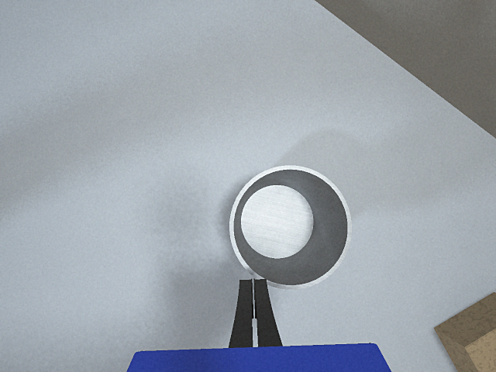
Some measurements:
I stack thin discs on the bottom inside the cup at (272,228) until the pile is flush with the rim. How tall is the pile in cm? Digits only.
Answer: 7
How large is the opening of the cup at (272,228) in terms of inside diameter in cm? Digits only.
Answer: 9
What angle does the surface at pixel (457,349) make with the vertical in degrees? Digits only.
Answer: 0
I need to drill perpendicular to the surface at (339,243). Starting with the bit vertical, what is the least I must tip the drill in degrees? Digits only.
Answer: 90
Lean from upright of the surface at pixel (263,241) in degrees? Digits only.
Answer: 90
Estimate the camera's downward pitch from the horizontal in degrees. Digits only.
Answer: 85
